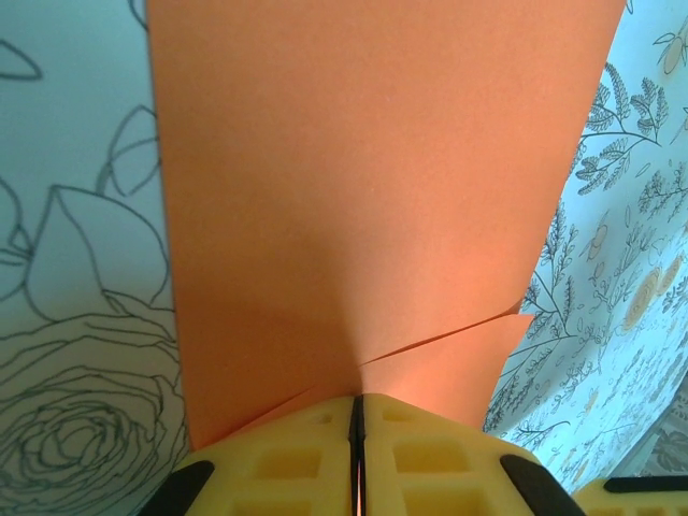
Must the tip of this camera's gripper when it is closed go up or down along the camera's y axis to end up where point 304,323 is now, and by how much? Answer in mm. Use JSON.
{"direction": "up", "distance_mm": 23}

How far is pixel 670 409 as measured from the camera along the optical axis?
0.55 m

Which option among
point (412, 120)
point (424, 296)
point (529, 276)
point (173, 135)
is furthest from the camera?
point (529, 276)

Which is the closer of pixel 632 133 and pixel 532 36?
pixel 532 36

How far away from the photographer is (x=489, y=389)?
13.8 cm

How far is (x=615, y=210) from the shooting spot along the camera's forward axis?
150 millimetres

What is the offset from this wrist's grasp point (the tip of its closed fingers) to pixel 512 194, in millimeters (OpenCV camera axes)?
(38, -50, 9)

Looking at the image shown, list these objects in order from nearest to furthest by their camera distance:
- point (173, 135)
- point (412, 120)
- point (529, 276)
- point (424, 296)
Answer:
point (173, 135) < point (412, 120) < point (424, 296) < point (529, 276)

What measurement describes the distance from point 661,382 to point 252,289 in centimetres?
48.7

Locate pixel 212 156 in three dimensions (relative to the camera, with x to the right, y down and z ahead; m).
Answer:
(-0.017, -0.013, 0.054)

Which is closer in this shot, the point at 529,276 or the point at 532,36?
the point at 532,36

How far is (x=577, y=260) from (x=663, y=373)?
0.34 metres

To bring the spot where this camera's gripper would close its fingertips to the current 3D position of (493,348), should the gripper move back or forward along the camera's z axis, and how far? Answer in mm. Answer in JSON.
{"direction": "forward", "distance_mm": 35}

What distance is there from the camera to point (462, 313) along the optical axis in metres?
0.11

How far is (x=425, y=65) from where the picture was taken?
7.0 centimetres

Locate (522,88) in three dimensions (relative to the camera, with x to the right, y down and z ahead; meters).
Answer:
(0.038, -0.037, 0.089)

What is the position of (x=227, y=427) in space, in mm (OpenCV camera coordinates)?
(-21, 30, 73)

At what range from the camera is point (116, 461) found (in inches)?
2.43

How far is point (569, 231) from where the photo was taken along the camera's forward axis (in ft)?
0.43

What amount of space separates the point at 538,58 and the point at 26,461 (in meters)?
0.11

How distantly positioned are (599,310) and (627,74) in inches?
4.21

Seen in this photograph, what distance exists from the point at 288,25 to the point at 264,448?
0.06 m

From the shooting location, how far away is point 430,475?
0.193ft

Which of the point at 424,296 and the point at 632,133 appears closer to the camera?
the point at 424,296

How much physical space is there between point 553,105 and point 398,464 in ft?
0.29

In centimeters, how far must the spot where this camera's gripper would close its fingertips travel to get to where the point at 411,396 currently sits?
2.0

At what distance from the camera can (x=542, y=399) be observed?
0.599ft
